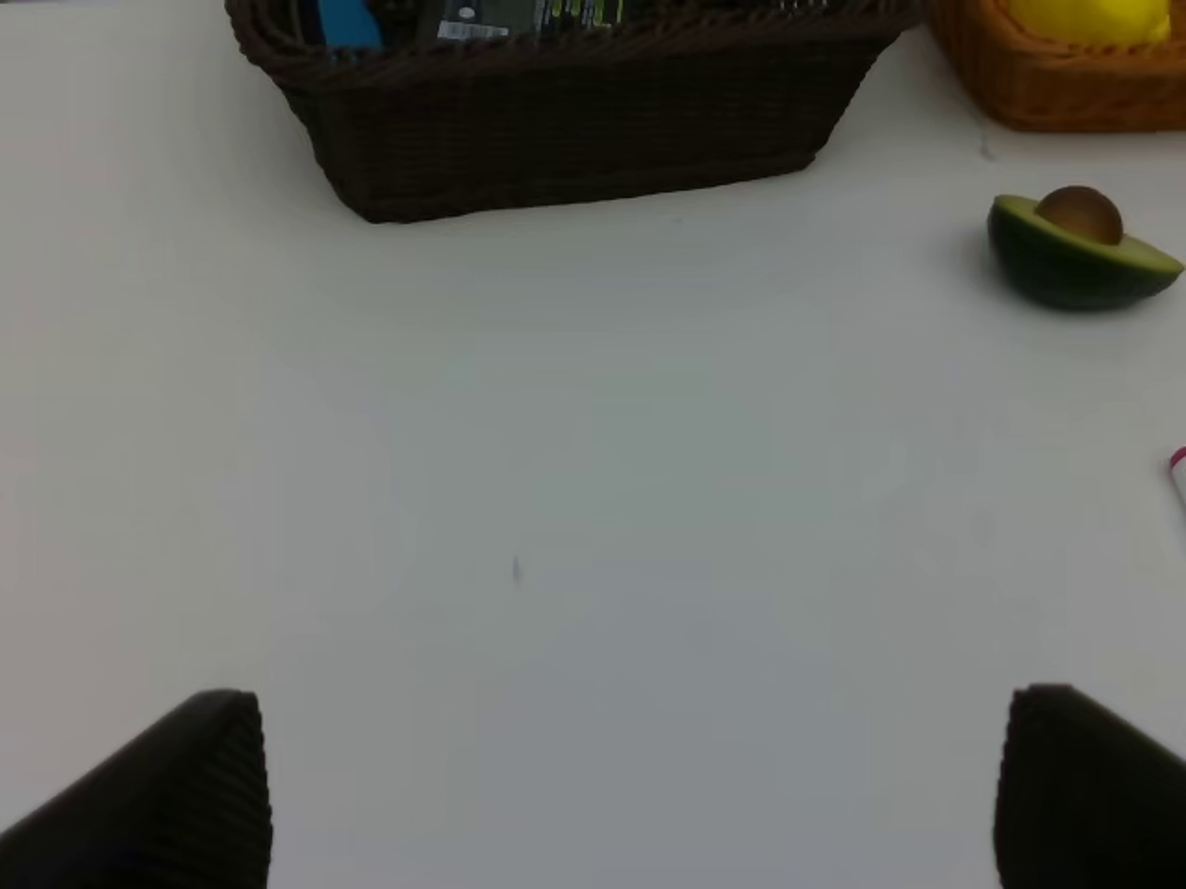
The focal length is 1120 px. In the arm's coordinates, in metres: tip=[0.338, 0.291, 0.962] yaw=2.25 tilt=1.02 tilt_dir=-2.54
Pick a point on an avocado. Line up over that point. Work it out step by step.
Avocado: pixel (1081, 250)
Where the gripper would land: below the picture
Error right in the picture ≈ 0.236 m
Error up in the picture ≈ 0.310 m
Picture right, in the arm's axes = (cos(yaw), sin(yaw)) = (cos(2.25), sin(2.25)) = (-0.628, 0.778)
Picture up, in the arm's axes = (-sin(yaw), cos(yaw)) = (-0.778, -0.628)
Move = error right × picture right + error up × picture up = 0.236 × (-0.628, 0.778) + 0.310 × (-0.778, -0.628) = (-0.389, -0.011) m
Target = tip + move = (0.338, 0.291) + (-0.389, -0.011) = (-0.051, 0.280) m
Distance to move = √((-0.389)² + (-0.011)²) = 0.389 m
Lined up to begin with (within 0.02 m)? 0.389 ≥ 0.02, so no
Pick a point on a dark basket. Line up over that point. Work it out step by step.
Dark basket: pixel (555, 130)
Where the gripper would land: below the picture
Error right in the picture ≈ 0.004 m
Error up in the picture ≈ 0.360 m
Picture right, in the arm's axes = (cos(yaw), sin(yaw)) = (cos(2.25), sin(2.25)) = (-0.628, 0.778)
Picture up, in the arm's axes = (-sin(yaw), cos(yaw)) = (-0.778, -0.628)
Move = error right × picture right + error up × picture up = 0.004 × (-0.628, 0.778) + 0.360 × (-0.778, -0.628) = (-0.283, -0.223) m
Target = tip + move = (0.338, 0.291) + (-0.283, -0.223) = (0.055, 0.068) m
Distance to move = √((-0.283)² + (-0.223)²) = 0.360 m
Lined up to begin with (within 0.02 m)? 0.360 ≥ 0.02, so no
